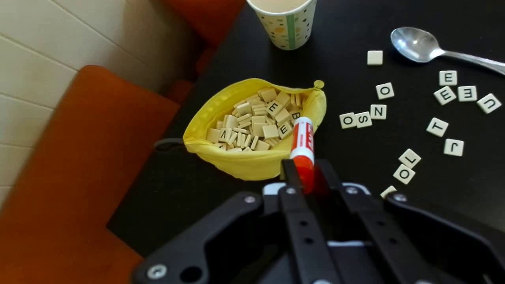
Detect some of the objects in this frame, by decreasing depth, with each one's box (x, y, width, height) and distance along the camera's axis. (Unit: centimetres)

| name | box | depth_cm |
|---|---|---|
| orange chair | [0, 66, 179, 218] | 55.3 |
| white letter tile | [367, 50, 16, 15] | 39.0 |
| white letter tile | [340, 112, 17, 17] | 38.6 |
| white letter tile | [355, 111, 17, 17] | 38.2 |
| white letter tile | [376, 82, 18, 18] | 38.1 |
| white letter tile | [370, 105, 17, 15] | 38.0 |
| metal spoon | [391, 27, 114, 48] | 36.9 |
| white letter tile | [439, 71, 18, 15] | 36.8 |
| white letter tile | [434, 86, 22, 19] | 36.6 |
| white letter tile | [398, 148, 23, 21] | 36.5 |
| white letter tile | [393, 164, 22, 21] | 36.3 |
| white letter tile | [426, 118, 23, 19] | 36.2 |
| white letter tile | [458, 86, 19, 16] | 36.1 |
| yellow pouch | [183, 78, 143, 102] | 35.9 |
| white letter tile | [444, 138, 20, 19] | 35.5 |
| white letter tile | [477, 93, 24, 21] | 35.4 |
| patterned paper cup | [247, 0, 70, 50] | 35.4 |

